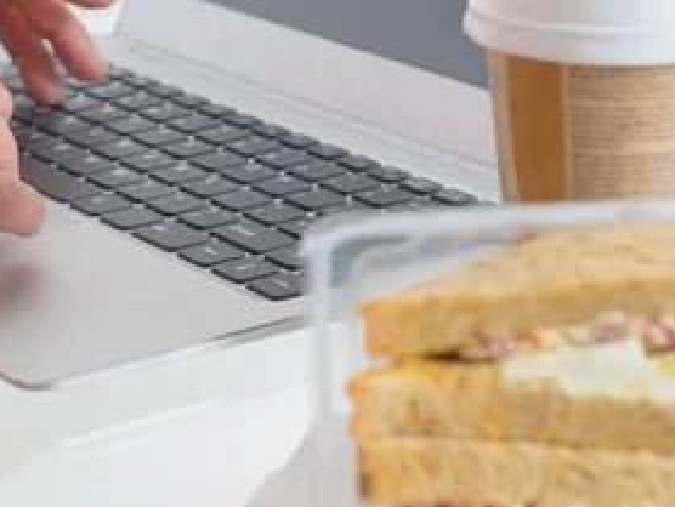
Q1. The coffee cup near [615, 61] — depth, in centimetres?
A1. It's 80.5 cm away.

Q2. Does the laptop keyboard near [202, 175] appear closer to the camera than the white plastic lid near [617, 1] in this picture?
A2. Nope.

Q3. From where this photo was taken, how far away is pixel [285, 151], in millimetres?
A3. About 1072 mm.

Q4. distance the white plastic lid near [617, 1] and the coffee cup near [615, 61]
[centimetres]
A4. 1.7 cm or so.

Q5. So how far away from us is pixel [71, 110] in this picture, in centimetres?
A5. Approximately 115.9 cm.

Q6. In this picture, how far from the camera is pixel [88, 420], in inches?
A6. Pixel [88, 420] sits about 35.3 in away.

